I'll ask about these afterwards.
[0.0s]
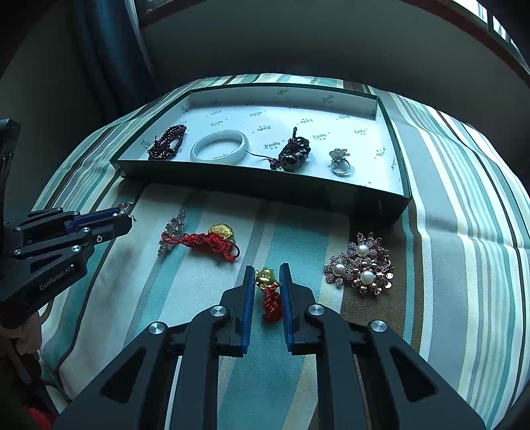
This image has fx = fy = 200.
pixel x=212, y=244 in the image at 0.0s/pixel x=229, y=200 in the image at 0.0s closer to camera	Pixel x=212, y=244 in the image at 0.0s
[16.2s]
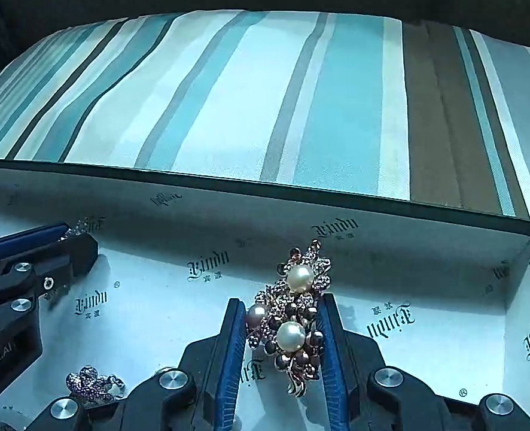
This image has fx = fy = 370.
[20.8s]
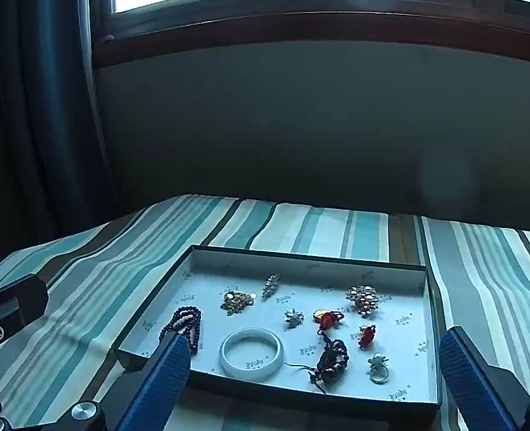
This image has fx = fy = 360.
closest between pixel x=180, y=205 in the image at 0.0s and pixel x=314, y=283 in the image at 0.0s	Pixel x=314, y=283 in the image at 0.0s
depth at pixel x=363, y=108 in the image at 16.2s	21 cm
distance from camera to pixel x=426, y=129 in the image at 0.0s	26 cm
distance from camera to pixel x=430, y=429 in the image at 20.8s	26 cm
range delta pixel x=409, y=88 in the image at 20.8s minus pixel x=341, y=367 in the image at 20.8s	42 cm
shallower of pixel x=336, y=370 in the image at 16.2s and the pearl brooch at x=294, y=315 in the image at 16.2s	Pixel x=336, y=370 in the image at 16.2s
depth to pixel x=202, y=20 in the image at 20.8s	84 cm
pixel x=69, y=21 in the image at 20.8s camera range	79 cm
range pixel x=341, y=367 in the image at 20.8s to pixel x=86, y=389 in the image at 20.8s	28 cm
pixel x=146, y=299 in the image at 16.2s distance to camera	15 cm
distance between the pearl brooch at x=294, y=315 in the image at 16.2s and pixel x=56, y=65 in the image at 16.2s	39 cm
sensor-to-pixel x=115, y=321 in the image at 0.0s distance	12 cm
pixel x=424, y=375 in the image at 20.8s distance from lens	31 cm
